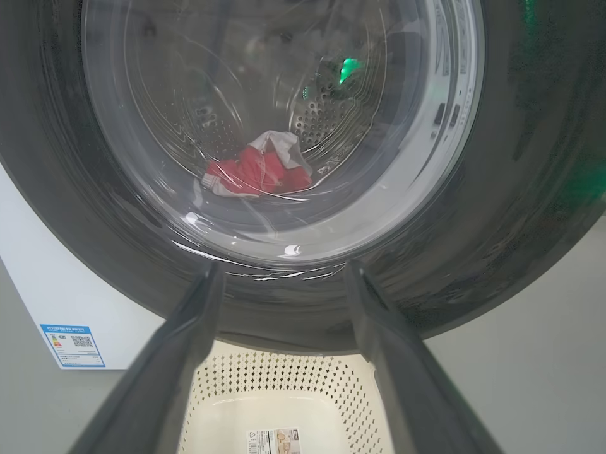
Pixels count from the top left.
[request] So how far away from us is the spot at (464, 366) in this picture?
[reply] 66.0 cm
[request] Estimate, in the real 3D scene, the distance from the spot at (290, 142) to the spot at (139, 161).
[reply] 19.7 cm
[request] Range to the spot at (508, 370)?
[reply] 67.1 cm
